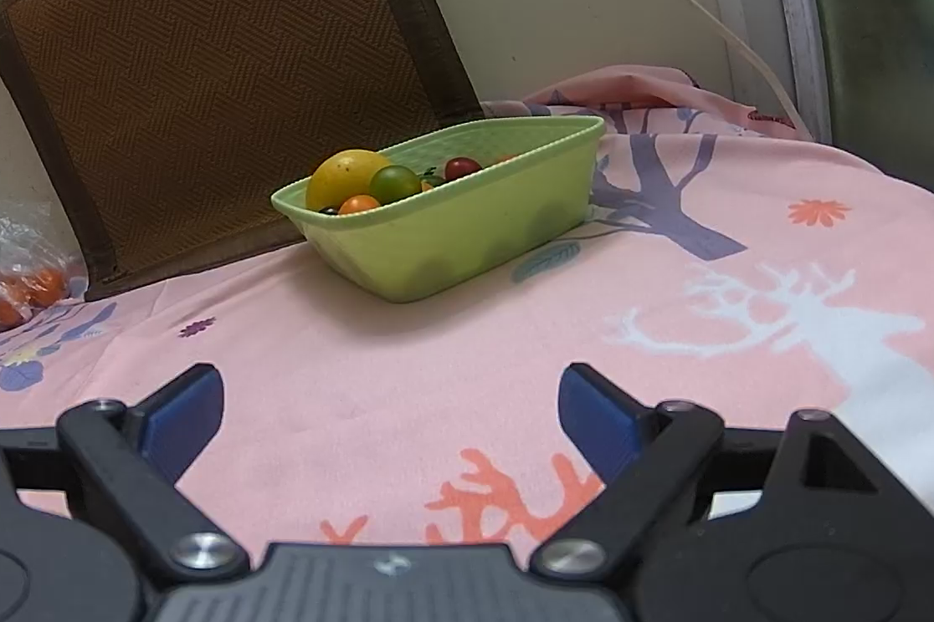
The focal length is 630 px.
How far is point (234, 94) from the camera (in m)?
0.505
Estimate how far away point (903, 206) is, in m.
0.225
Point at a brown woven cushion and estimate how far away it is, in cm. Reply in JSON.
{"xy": [242, 22], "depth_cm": 48.9}
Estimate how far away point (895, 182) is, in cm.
24.6
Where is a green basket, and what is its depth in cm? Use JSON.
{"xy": [409, 249], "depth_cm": 29.7}
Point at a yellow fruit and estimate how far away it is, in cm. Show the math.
Position in the image: (349, 174)
Edge pixels: (305, 195), (384, 157)
Apparent size = sqrt((384 - 305)**2 + (195 - 157)**2) = 88 px
Actual size ~ 5.5 cm
Distance from the camera = focal length * actual size / apparent size = 630 * 5.5 / 88 = 39.4 cm
